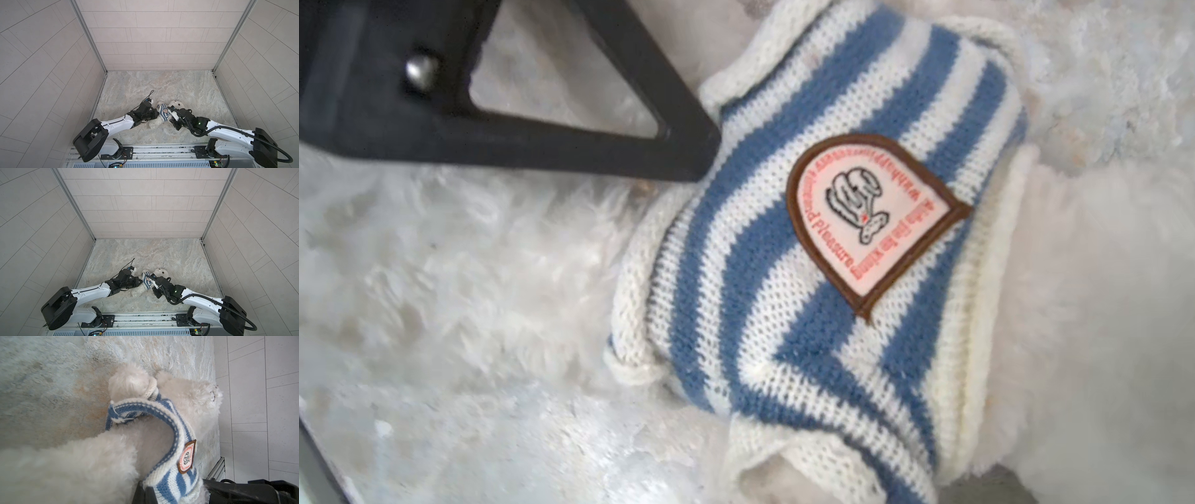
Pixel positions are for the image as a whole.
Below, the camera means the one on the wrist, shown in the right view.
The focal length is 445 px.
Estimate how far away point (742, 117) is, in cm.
13.0
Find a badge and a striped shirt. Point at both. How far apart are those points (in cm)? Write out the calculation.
Badge: pixel (871, 223), depth ~ 10.9 cm
Striped shirt: pixel (797, 296), depth ~ 10.5 cm
Offset in the image plane ~ 2.5 cm
Depth offset = 10.9 - 10.5 = 0.4 cm
Total distance = sqrt(offset in the image plane**2 + depth offset**2) = sqrt(2.5**2 + 0.4**2) = 2.5 cm
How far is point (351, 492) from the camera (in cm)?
19.0
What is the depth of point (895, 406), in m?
0.097
